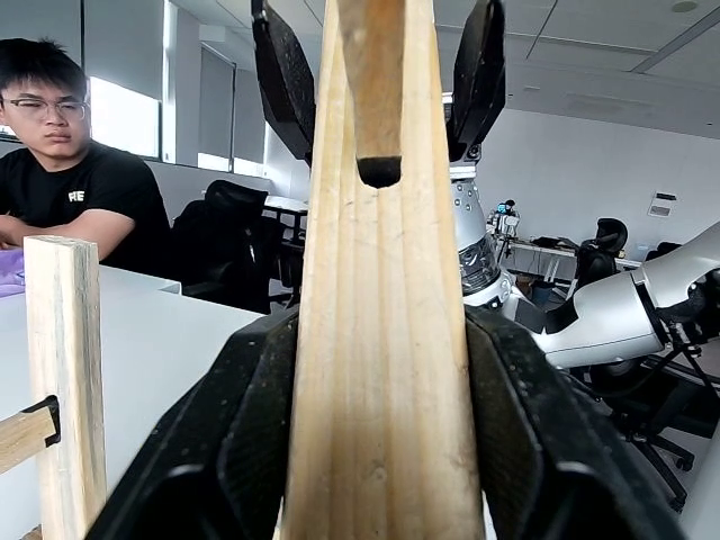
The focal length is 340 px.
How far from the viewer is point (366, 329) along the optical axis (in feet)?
0.25

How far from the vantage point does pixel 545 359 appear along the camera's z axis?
63 mm

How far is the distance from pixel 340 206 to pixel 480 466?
0.07 m

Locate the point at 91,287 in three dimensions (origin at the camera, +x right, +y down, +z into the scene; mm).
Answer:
(-168, -3, 204)

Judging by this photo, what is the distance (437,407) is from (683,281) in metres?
0.32

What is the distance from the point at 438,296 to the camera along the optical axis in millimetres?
79

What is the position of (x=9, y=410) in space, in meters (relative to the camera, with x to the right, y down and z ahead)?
(-0.389, 0.126, 0.360)

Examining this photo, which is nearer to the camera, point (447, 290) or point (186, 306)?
point (447, 290)

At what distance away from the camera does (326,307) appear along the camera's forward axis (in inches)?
3.14

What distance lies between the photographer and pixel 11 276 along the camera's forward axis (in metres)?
0.62

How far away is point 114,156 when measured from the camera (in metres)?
0.93

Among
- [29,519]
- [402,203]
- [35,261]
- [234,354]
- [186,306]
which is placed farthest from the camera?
[186,306]

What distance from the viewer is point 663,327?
286 millimetres

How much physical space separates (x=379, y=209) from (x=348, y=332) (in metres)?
0.03

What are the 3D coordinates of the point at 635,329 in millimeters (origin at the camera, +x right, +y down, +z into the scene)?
(222, 31, 289)

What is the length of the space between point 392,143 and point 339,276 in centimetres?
3.4

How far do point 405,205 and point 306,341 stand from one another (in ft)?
0.14

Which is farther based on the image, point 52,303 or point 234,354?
point 52,303

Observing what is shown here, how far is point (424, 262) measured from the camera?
0.271ft

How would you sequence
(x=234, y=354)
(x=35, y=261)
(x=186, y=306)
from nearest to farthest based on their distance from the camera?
(x=234, y=354) < (x=35, y=261) < (x=186, y=306)

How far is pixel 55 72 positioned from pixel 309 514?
1.15 m

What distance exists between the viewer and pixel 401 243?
8.4 centimetres

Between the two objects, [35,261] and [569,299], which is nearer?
[35,261]
